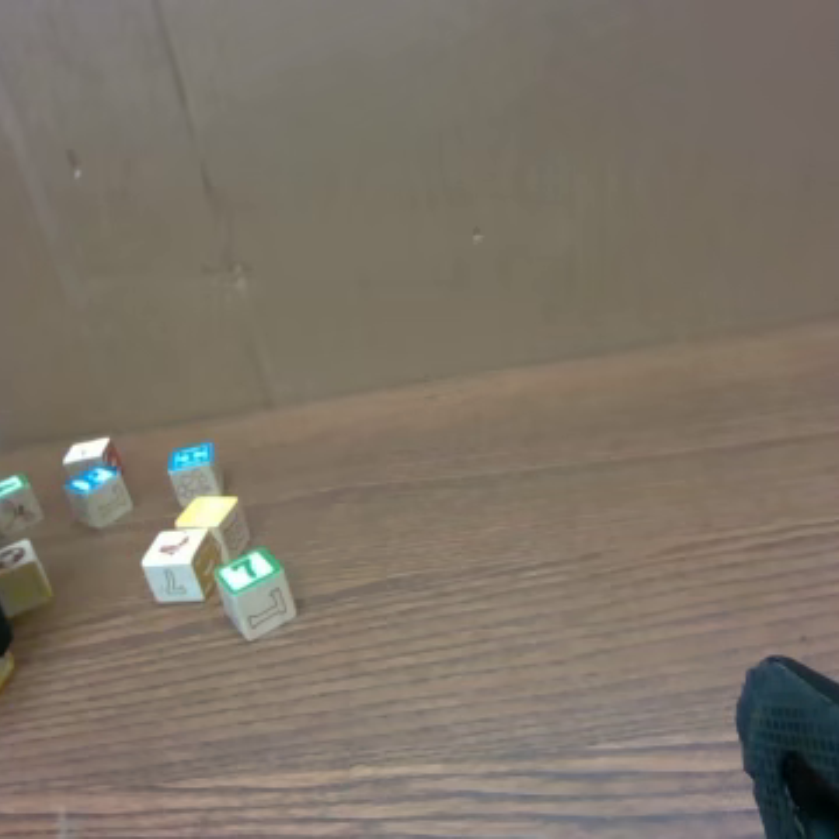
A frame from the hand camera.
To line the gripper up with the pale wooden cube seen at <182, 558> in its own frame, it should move 11.0 cm to the left and 17.2 cm down.
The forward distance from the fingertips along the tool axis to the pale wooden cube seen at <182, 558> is 27.3 cm.
